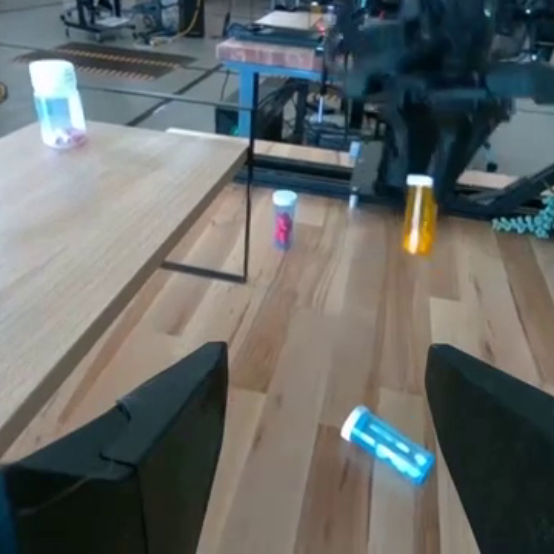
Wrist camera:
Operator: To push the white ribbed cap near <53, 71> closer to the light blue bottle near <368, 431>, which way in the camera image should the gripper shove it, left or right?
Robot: Right.
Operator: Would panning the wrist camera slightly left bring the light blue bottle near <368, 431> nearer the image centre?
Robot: No.
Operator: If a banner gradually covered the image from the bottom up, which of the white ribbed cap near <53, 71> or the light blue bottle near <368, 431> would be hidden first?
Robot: The light blue bottle.
